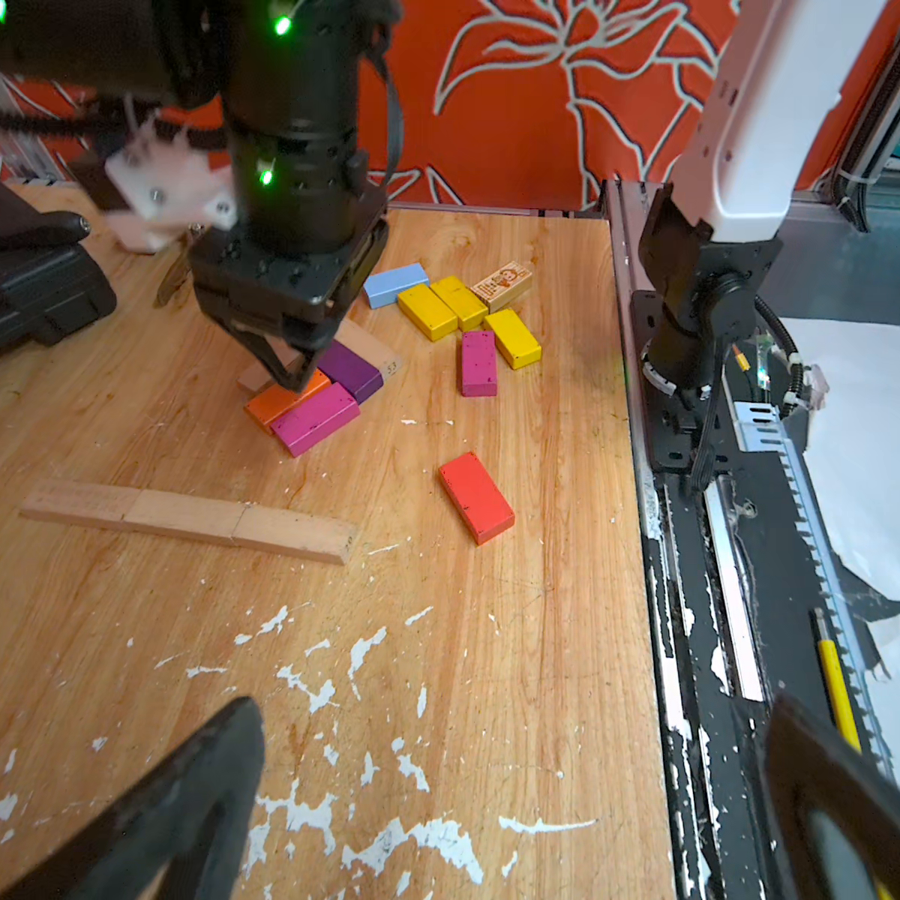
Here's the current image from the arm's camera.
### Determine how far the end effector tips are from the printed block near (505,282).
44.3 cm.

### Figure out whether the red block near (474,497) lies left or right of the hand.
Left.

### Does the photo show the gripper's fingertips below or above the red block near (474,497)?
Below.

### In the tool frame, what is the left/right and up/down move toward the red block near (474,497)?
Left 2.8 cm, down 11.1 cm.

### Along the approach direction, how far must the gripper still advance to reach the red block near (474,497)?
23.9 cm.

